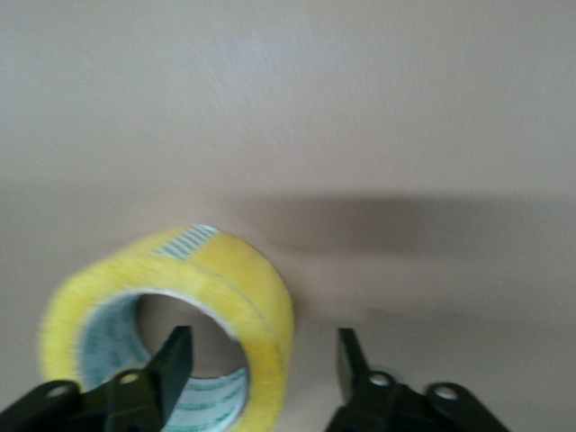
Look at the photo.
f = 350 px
Prompt: Which way should you move, and how far in each direction, so you point directly at the tape at column 201, row 265? (in cm)
Response: 2.6 cm left and 4.2 cm up

